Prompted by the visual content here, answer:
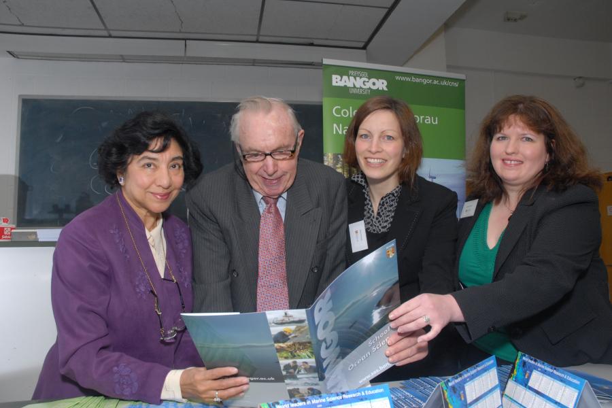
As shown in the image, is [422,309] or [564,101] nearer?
[422,309]

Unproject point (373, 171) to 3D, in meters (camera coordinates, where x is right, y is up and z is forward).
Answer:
(0.27, 0.13, 1.74)

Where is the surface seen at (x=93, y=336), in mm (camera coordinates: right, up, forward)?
(-576, -359, 1172)

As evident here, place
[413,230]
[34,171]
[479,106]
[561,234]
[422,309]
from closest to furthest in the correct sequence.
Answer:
[422,309] < [561,234] < [413,230] < [34,171] < [479,106]

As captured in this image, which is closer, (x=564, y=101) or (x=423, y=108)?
(x=423, y=108)

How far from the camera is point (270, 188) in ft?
5.07

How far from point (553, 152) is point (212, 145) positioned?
3699 millimetres

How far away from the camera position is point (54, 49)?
4324mm

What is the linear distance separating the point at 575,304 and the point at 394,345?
74cm

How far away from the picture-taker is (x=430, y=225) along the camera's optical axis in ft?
5.44

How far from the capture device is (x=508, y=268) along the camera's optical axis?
1.45 m

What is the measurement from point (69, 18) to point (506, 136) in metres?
3.97

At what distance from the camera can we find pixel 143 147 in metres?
1.45

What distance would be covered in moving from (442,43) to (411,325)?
4.47 meters

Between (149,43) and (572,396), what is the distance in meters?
4.61

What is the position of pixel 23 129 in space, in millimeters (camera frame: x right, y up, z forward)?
(-2916, 768, 4461)

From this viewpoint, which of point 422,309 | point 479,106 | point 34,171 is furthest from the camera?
point 479,106

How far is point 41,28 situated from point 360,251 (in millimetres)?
4077

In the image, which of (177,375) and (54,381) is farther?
(54,381)

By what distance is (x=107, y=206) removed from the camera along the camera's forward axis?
4.72ft

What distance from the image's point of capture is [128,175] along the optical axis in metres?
1.48

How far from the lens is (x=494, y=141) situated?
1596 millimetres

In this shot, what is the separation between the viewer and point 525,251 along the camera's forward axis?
4.65ft
